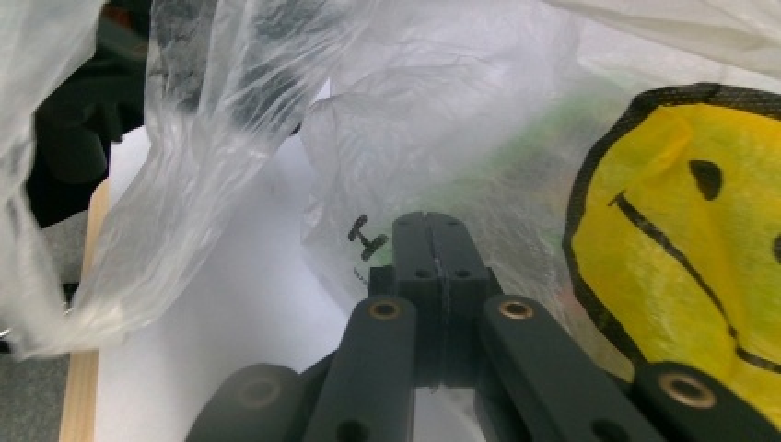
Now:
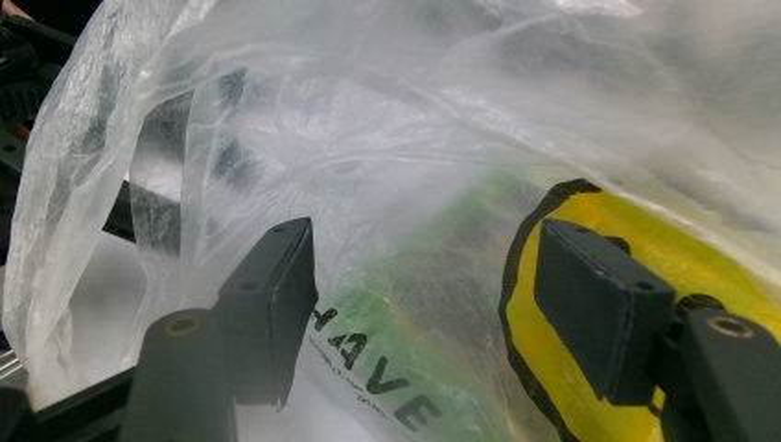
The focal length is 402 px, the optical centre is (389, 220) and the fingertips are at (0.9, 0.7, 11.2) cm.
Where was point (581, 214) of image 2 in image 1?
[667, 132]
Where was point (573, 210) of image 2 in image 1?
[658, 127]
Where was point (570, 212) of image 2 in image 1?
[653, 130]
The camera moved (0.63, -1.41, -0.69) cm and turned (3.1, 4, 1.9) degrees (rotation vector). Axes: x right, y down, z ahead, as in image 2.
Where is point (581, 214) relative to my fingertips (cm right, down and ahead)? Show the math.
Same point in image 1: (667, 132)
Lens distortion: small
With the camera's turn undone = (667, 132) rotated by (-3.1, -4, -1.9) degrees = (622, 150)
Disparity in y = 150 - 214 = -64 px
Pixels from centre = 150 - 220 = -70 px
Depth = (focal length × move down - pixels from centre × move ahead) / disparity = (402 × (-1.41) - (-70) × (-0.69)) / (-64) = (-566.82 - 48.3) / (-64) = -615.12 / (-64) = 9.6 cm
Right of the camera = (x - centre x) × depth / focal length = (581 - 389) × 9.6 / 402 = 4.6 cm
Down from the camera = (y - centre y) × depth / focal length = (214 - 220) × 9.6 / 402 = -0.1 cm
Offset = (right, down, depth) - fingertips = (4.6, -0.1, 9.6) - (0.9, 0.7, 11.2) = (3.7, -0.8, -1.6) cm
Would the fingertips close on that exact spot? maybe
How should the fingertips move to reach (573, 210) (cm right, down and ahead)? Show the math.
Same point in image 1: (658, 127)
Lens distortion: small
With the camera's turn undone = (658, 127) rotated by (-3.1, -4, -1.9) degrees = (614, 145)
Disparity in y = 145 - 210 = -65 px
Pixels from centre = 145 - 220 = -75 px
Depth = (focal length × move down - pixels from centre × move ahead) / disparity = (402 × (-1.41) - (-75) × (-0.69)) / (-65) = (-566.82 - 51.75) / (-65) = -618.57 / (-65) = 9.5 cm
Right of the camera = (x - centre x) × depth / focal length = (573 - 389) × 9.5 / 402 = 4.3 cm
Down from the camera = (y - centre y) × depth / focal length = (210 - 220) × 9.5 / 402 = -0.2 cm
Offset = (right, down, depth) - fingertips = (4.3, -0.2, 9.5) - (0.9, 0.7, 11.2) = (3.4, -0.9, -1.7) cm
Would the fingertips close on that exact spot? maybe
